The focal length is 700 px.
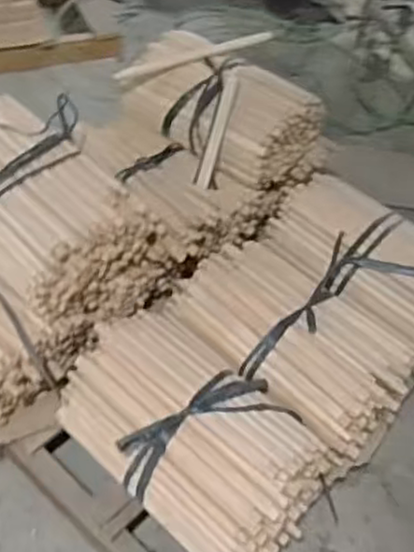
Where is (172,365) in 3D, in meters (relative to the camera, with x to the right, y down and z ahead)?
(-0.064, 0.166, 1.315)

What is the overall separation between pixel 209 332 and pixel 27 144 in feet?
1.757

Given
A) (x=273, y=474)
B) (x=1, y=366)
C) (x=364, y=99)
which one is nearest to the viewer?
(x=273, y=474)

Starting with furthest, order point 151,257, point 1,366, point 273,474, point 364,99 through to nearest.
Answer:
1. point 364,99
2. point 151,257
3. point 1,366
4. point 273,474

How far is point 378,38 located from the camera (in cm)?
274.5

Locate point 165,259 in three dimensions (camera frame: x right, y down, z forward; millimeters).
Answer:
(-89, -37, 1510)

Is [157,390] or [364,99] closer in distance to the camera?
[157,390]

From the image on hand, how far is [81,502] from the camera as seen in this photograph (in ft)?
4.411

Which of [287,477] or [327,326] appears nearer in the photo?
[287,477]

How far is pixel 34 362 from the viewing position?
52.12 inches

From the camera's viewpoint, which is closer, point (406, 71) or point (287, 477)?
point (287, 477)

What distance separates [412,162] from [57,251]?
1.276 metres

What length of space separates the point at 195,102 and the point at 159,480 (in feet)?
2.893

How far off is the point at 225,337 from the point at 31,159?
0.528 meters

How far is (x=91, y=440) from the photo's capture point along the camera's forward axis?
129.1cm

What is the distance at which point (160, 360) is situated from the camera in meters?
1.318

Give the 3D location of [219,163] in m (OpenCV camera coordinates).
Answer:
(0.028, -0.263, 1.628)

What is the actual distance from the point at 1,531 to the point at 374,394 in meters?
0.767

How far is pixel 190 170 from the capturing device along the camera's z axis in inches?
64.67

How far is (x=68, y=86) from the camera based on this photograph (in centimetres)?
246.9

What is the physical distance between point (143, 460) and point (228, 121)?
79.7cm

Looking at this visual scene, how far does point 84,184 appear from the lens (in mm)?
1332

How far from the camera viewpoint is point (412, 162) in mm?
2112
